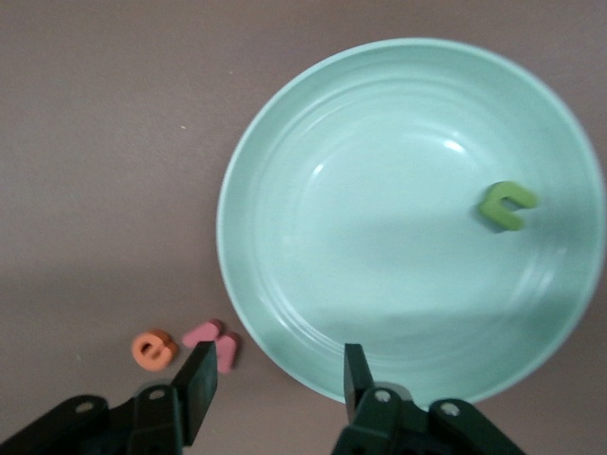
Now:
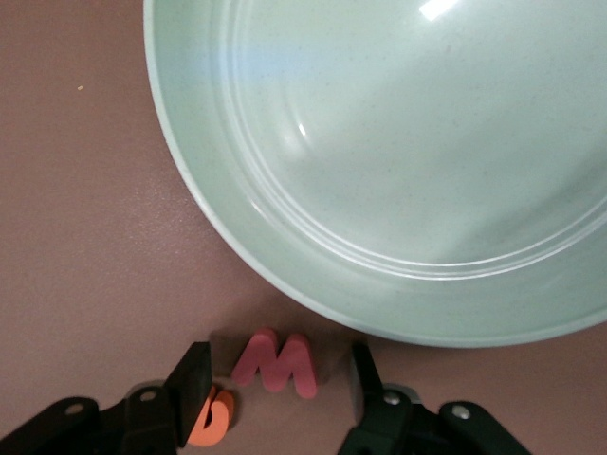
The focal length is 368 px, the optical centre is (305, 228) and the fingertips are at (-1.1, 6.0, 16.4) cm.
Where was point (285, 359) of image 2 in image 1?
[218, 344]
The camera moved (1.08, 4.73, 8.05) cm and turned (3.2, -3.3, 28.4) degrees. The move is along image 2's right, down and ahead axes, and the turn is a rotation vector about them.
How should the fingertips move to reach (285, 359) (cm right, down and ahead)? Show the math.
In image 1: (218, 344)
Lens distortion: small
Corrected for the turn = (218, 344) rotated by (-3.2, 3.3, -28.4) degrees = (309, 388)
Disparity in y = 388 - 359 = 29 px
Pixels from centre = 388 - 228 = 160 px
Depth = (focal length * move down - pixels from centre * move ahead) / disparity = (368 * 4.73 - 160 * 8.05) / 29 = (1740.64 - 1288) / 29 = 452.64 / 29 = 15.6 cm
Right of the camera = (x - centre x) * depth / focal length = (285 - 305) * 15.6 / 368 = -0.8 cm
Down from the camera = (y - centre y) * depth / focal length = (359 - 228) * 15.6 / 368 = 5.6 cm
From the fingertips = (right, down, depth) - fingertips = (-0.8, 5.6, 15.6) - (-1.1, 6.0, 16.4) = (0.3, -0.4, -0.8) cm
Between the fingers? yes
